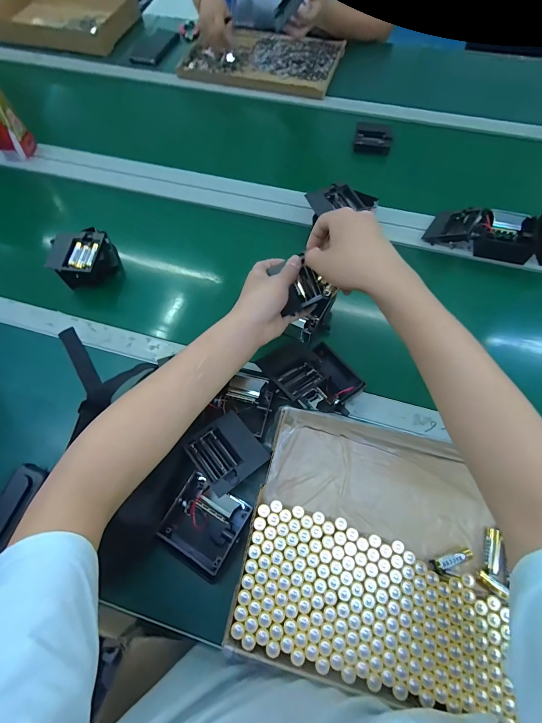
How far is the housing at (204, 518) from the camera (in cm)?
41.1
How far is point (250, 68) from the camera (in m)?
0.891
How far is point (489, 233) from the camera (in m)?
0.571
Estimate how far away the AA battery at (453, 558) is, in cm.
39.3
